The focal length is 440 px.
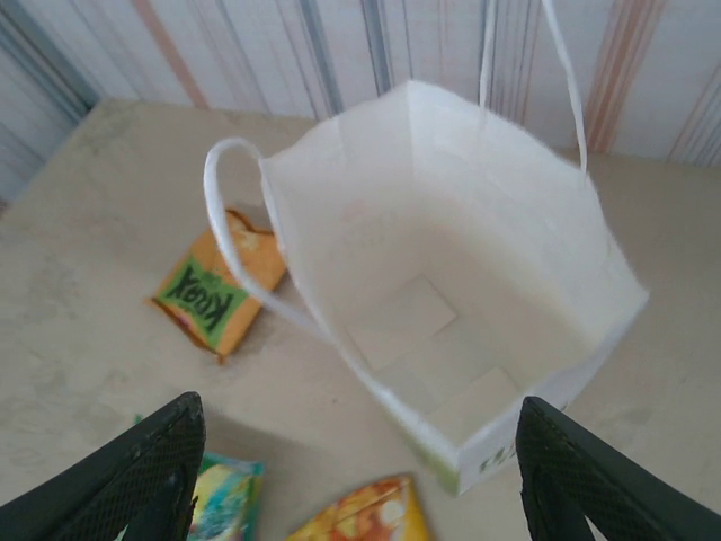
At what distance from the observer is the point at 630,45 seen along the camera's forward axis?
1.434 feet

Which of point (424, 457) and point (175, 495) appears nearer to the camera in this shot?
point (175, 495)

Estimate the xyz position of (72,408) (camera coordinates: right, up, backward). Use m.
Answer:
(-0.342, -0.169, -0.527)

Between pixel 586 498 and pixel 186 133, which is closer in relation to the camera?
pixel 586 498

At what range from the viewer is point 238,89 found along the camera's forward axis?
0.702 m

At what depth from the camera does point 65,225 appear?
0.693 metres

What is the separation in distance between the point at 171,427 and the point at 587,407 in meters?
0.431

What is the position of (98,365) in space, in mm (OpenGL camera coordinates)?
(-323, -122, -549)

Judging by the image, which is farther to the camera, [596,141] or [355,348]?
[596,141]

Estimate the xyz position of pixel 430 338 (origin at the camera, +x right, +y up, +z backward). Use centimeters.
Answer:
(7.9, -7.7, -47.9)

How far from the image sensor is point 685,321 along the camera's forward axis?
1.426ft

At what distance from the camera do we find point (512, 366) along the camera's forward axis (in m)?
0.447

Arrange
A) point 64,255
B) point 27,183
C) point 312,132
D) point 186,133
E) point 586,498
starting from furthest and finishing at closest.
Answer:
point 27,183
point 186,133
point 64,255
point 312,132
point 586,498

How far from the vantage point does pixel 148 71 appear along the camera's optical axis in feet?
2.437

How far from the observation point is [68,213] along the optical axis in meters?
0.705

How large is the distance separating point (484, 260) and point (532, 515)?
1.011 ft

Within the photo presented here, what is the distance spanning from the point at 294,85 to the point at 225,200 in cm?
19.6

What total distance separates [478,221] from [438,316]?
15.9 cm

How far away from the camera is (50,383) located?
551mm

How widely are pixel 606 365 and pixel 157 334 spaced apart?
51.0 centimetres

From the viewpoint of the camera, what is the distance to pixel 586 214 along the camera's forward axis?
0.802ft

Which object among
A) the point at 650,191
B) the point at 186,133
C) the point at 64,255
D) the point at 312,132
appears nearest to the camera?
the point at 312,132

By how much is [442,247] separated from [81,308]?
1.620 feet
